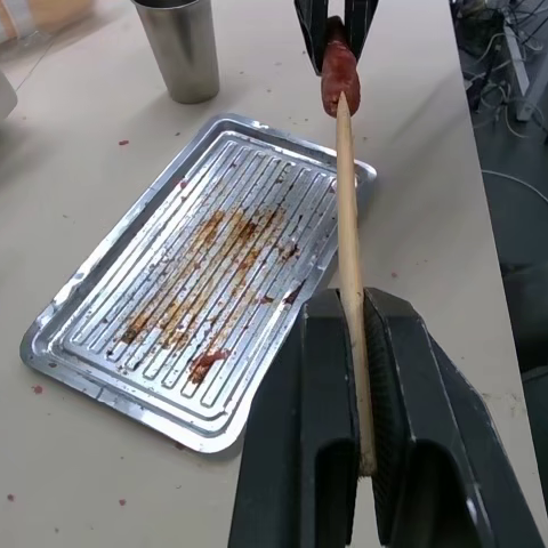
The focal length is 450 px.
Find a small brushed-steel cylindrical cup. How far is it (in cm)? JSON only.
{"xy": [180, 48], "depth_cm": 33.9}
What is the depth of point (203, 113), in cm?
37.0
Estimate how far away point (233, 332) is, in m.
0.247
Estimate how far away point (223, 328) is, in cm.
24.9
